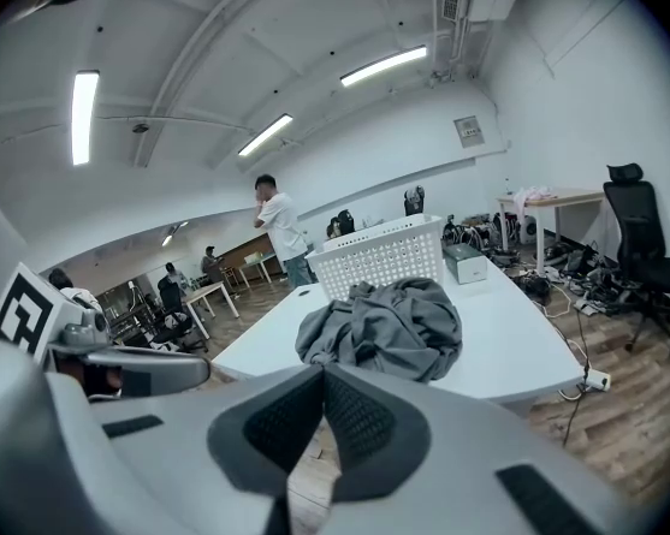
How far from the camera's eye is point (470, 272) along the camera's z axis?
441 mm

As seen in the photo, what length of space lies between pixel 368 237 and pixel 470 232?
223.1cm

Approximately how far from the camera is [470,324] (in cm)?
32.3

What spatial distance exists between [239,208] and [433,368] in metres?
4.741

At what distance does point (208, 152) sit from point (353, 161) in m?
3.003

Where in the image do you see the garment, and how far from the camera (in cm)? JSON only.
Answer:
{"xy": [386, 324], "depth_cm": 26.9}

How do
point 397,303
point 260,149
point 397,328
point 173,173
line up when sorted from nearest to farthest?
point 397,328
point 397,303
point 173,173
point 260,149

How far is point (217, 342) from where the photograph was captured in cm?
226.6

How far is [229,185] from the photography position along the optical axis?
3.707 metres

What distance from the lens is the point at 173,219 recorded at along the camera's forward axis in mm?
2653

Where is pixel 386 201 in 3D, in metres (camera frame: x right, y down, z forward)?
(1.066, -1.358, 3.578)

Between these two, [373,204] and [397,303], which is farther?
[373,204]

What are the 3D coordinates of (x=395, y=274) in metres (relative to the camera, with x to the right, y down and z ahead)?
(0.141, 0.016, 0.415)

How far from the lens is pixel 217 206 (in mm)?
3455

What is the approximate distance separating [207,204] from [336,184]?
111.27 inches

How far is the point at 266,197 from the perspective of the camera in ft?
5.477

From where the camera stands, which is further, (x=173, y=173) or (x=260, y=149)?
(x=260, y=149)

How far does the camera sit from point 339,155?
3537 mm
